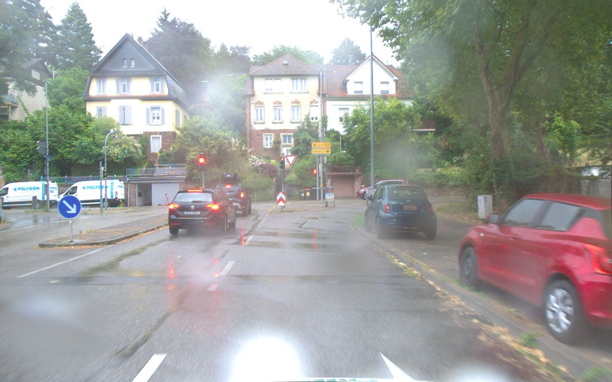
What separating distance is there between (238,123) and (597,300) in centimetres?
6309

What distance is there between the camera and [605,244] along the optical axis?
4.84m

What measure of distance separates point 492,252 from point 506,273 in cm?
47

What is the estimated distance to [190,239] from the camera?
1498cm

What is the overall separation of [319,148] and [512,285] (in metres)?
31.5

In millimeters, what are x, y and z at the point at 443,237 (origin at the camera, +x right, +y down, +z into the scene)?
(3770, 1359, 14655)

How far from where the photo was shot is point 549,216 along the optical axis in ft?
16.2

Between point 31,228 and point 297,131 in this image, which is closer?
point 31,228

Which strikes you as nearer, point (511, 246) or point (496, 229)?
point (511, 246)

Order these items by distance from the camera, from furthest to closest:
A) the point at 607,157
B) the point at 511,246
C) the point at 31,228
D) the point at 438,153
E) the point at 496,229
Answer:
the point at 438,153 > the point at 607,157 > the point at 31,228 > the point at 496,229 > the point at 511,246

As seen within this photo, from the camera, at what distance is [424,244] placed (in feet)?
43.4

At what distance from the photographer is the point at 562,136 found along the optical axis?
175 ft

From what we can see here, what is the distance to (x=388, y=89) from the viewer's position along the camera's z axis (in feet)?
197

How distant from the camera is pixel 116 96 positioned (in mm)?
58342

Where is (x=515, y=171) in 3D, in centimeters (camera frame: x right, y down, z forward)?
(829, -62, 2082)

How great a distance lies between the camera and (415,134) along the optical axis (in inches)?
2134

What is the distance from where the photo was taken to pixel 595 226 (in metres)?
5.04

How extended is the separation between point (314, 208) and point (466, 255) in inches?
920

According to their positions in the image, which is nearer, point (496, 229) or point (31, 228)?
point (496, 229)

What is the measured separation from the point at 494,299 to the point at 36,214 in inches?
449

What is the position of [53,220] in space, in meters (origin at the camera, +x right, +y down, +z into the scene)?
(-6.68, 0.80, 13.35)

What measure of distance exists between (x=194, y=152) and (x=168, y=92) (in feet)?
39.2

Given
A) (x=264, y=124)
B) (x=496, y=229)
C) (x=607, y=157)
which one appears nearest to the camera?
(x=496, y=229)
